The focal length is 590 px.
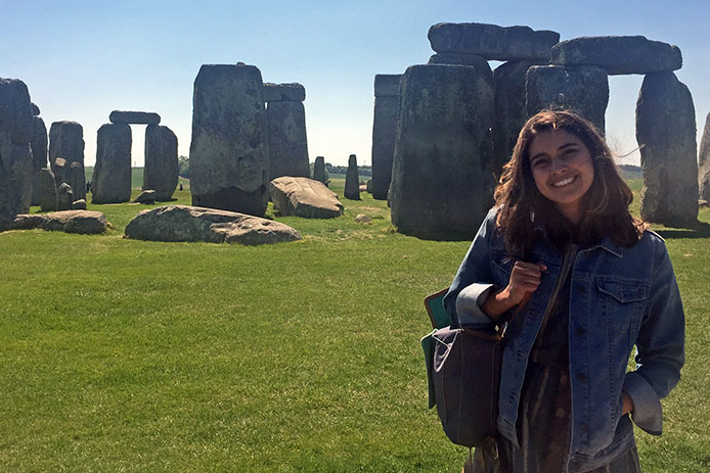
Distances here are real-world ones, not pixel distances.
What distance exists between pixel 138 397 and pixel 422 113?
844 centimetres

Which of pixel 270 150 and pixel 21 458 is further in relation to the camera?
pixel 270 150

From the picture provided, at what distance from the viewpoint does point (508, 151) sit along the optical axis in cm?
1371

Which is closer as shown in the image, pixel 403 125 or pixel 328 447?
pixel 328 447

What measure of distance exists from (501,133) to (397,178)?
12.9ft

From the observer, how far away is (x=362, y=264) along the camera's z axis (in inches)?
299

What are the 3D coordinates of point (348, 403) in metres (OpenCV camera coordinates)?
(-0.04, 1.01, 3.63)

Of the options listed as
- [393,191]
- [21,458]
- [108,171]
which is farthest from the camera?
[108,171]

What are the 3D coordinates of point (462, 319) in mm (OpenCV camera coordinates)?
(292, 225, 1638)

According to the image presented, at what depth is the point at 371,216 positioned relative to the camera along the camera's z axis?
46.5 feet

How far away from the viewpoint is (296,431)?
10.8 feet

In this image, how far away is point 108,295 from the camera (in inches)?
226

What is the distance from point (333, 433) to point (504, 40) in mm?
12109

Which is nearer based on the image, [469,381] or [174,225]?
[469,381]

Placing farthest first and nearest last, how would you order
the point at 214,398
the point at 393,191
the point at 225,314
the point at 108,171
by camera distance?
the point at 108,171 > the point at 393,191 > the point at 225,314 > the point at 214,398

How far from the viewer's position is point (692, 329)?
5.07 meters

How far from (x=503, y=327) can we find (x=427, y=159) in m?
9.35

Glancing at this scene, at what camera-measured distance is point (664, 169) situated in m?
11.9

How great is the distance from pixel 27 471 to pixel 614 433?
8.78 feet

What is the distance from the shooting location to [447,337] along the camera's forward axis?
165 cm

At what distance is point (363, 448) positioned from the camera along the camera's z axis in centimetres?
313

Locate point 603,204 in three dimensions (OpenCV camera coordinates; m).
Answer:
(0.65, -0.09, 1.59)

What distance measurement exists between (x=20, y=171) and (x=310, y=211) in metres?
6.10
